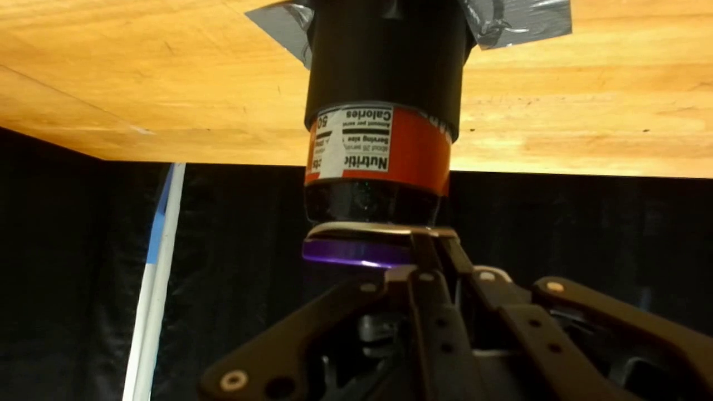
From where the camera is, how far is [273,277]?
0.868 meters

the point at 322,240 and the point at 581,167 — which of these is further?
the point at 581,167

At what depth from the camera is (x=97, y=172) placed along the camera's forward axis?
2.728ft

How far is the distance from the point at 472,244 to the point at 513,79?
16.82 inches

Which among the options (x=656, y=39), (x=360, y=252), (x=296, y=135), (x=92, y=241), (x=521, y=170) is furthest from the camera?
(x=92, y=241)

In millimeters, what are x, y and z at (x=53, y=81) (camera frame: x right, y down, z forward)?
(-279, -112, 376)

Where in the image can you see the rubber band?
[356, 228]

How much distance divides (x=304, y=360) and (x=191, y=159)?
601 mm

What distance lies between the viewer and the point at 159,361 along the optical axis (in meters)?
0.917

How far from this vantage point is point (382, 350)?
0.407 ft

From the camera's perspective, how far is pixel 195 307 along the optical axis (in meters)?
0.908

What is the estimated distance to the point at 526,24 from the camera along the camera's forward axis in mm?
223

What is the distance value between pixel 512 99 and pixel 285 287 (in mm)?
657

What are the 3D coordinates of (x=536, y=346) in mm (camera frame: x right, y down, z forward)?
(39, 31, 89)

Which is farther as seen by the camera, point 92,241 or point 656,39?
point 92,241

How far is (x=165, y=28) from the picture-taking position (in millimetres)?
263

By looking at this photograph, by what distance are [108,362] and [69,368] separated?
0.247 feet

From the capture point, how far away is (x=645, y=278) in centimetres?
61.3
